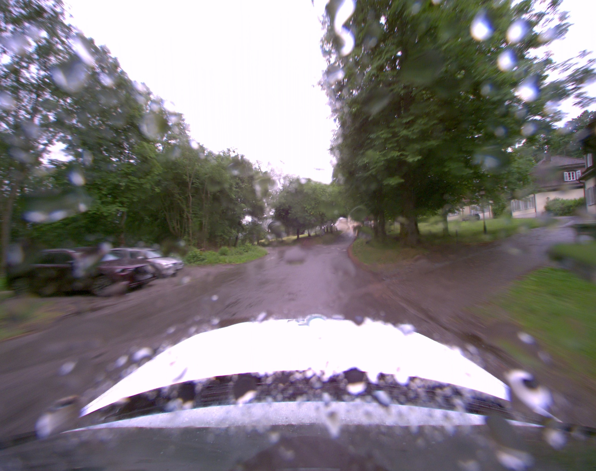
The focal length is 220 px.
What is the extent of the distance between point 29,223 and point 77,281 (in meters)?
28.4

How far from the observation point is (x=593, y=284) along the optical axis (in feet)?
14.2

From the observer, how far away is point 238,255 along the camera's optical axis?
68.4 feet

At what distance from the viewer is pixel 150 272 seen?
890cm

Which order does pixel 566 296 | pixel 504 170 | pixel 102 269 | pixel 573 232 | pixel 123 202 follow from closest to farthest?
pixel 566 296, pixel 573 232, pixel 102 269, pixel 504 170, pixel 123 202

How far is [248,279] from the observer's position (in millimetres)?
9110

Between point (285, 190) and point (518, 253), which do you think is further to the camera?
point (285, 190)

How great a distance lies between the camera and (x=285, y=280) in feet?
26.8

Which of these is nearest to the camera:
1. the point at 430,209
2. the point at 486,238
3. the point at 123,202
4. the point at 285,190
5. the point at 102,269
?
the point at 102,269

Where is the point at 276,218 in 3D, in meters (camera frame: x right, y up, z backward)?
(-5.91, 3.57, -50.17)

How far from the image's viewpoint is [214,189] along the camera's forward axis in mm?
28366

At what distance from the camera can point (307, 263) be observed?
13.4m

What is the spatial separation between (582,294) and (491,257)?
4.61 meters

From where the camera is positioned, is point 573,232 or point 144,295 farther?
point 144,295

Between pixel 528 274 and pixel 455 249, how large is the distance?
6.24 metres

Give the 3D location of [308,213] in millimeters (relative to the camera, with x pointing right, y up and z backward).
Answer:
(1443, 4582, -49082)

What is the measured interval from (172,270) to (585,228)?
49.7 feet

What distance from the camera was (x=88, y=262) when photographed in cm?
809

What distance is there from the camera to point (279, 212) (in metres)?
46.3

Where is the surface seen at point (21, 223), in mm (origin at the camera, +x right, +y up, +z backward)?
(-29669, 1071, -23616)

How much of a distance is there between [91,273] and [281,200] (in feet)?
128

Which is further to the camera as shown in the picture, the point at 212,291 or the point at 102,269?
the point at 102,269

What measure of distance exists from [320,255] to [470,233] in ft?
42.8
